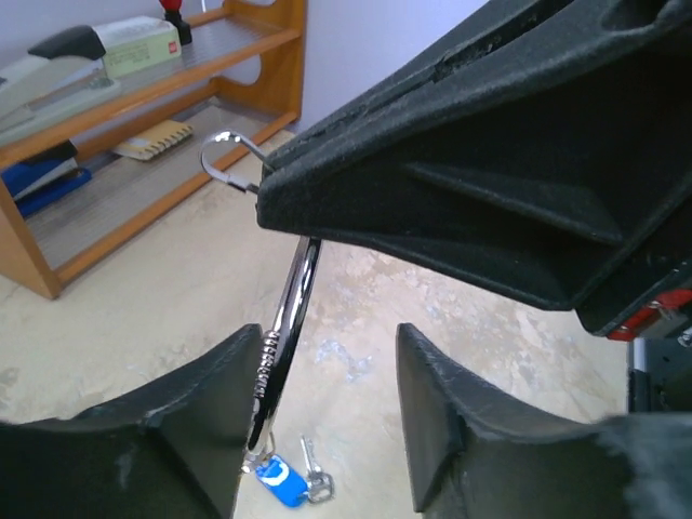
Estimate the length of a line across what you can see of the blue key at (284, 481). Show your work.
Actual size ≈ 2.1 cm
Edges: (273, 493), (294, 472)
Size in the image = √((294 - 273)² + (493 - 472)²) = 30 px
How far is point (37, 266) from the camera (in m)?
0.389
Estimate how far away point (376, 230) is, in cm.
10.2
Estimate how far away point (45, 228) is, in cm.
49.9
